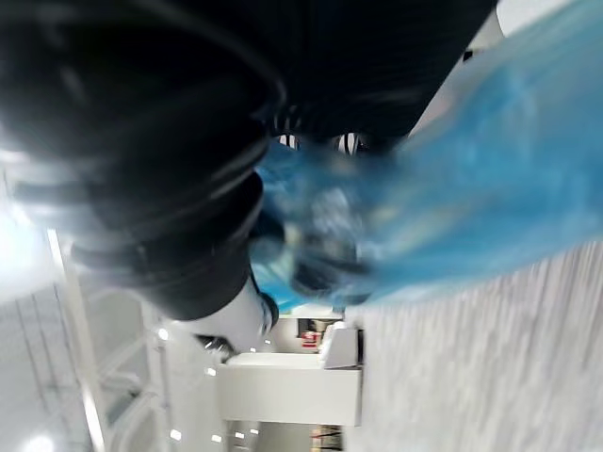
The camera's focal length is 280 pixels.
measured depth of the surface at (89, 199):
16.8 centimeters.
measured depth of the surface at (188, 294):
25.3 centimeters.
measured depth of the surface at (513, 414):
108.3 centimeters.
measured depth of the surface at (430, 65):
17.8 centimeters.
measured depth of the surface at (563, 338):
88.7 centimeters.
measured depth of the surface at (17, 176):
16.2 centimeters.
